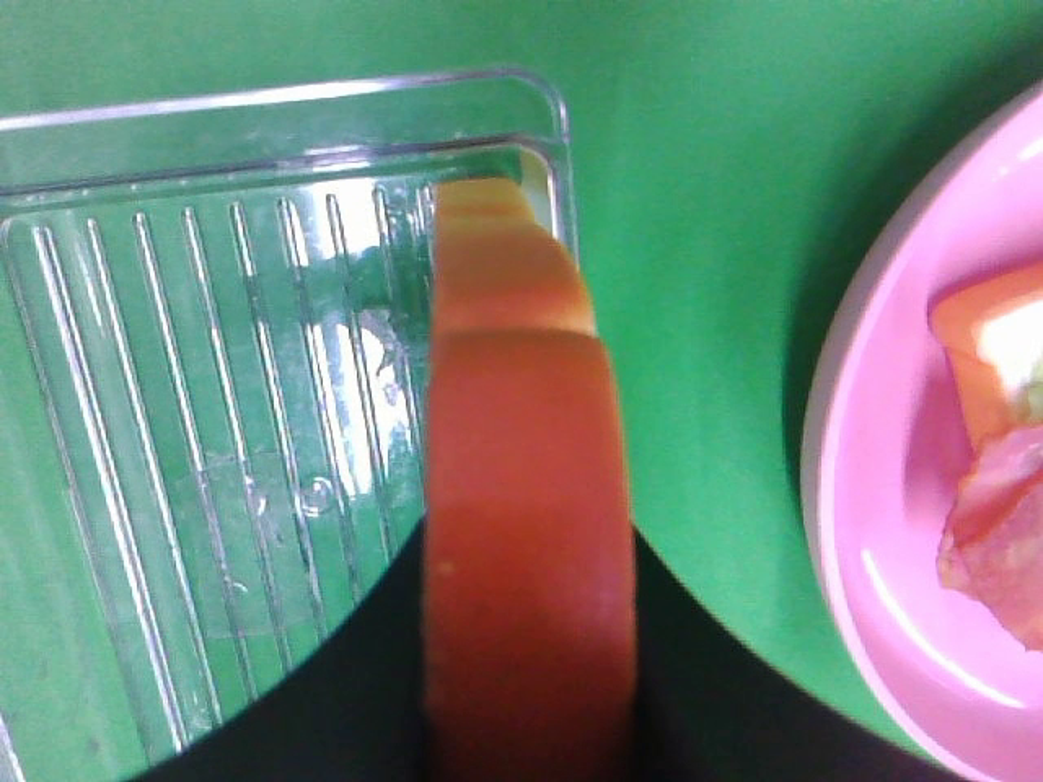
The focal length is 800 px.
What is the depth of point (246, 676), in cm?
22.2
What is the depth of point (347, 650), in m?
0.080
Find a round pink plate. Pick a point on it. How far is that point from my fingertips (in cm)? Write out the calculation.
Where the fingertips would meet: at (518, 566), depth ~ 12.1 cm
Round pink plate: at (885, 463), depth ~ 21.4 cm
Forward = object depth - fingertip depth = 21.4 - 12.1 = 9.3 cm
Right of the fingertips ~ 9.7 cm
Down from the fingertips ~ -0.3 cm
Total distance = sqrt(forward**2 + right**2 + down**2) = sqrt(9.3**2 + 9.7**2 + (-0.3)**2) = 13.4 cm
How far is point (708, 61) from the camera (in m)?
0.191
